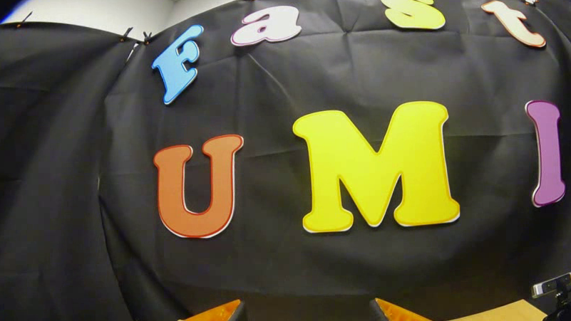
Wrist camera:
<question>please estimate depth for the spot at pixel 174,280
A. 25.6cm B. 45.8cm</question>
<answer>B</answer>
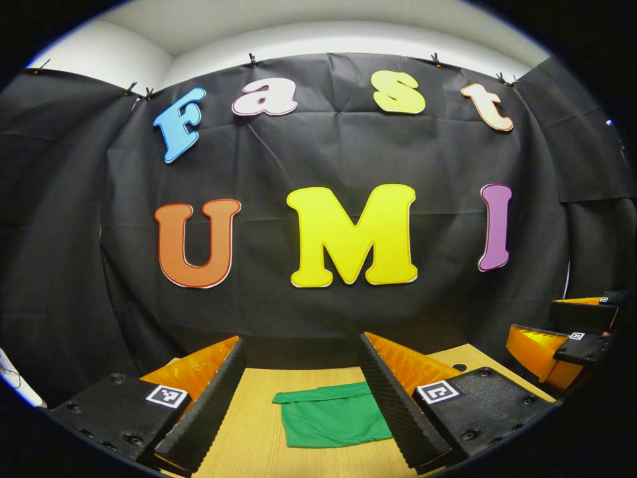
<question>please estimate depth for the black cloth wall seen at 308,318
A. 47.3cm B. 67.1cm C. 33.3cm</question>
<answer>A</answer>
